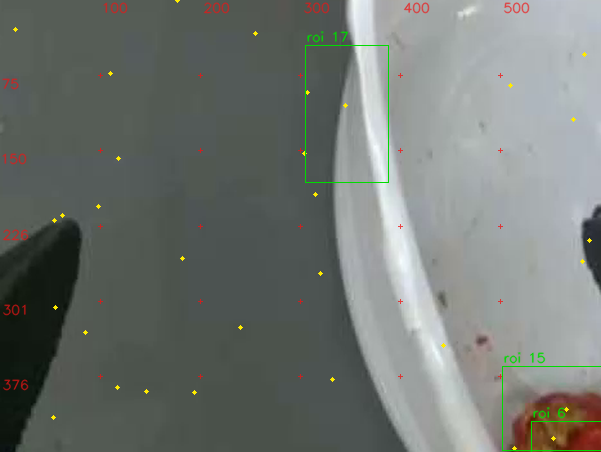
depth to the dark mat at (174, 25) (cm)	22
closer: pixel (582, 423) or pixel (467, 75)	pixel (582, 423)
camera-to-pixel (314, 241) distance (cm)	22
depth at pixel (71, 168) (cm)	20
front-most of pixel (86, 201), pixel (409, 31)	pixel (86, 201)
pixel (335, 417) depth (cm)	21
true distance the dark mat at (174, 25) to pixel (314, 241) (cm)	8
